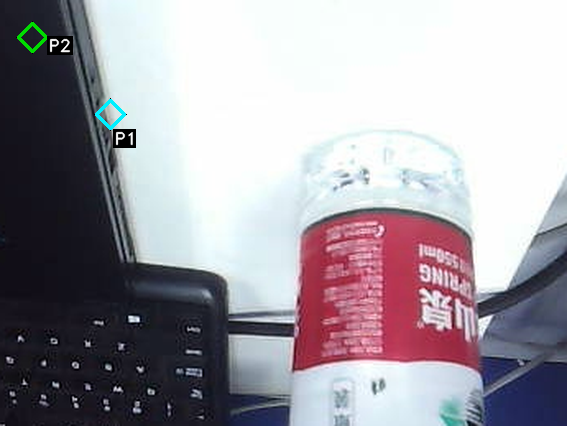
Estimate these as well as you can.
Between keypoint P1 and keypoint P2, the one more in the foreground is keypoint P2.
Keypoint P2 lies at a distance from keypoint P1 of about 6.0 centimetres.
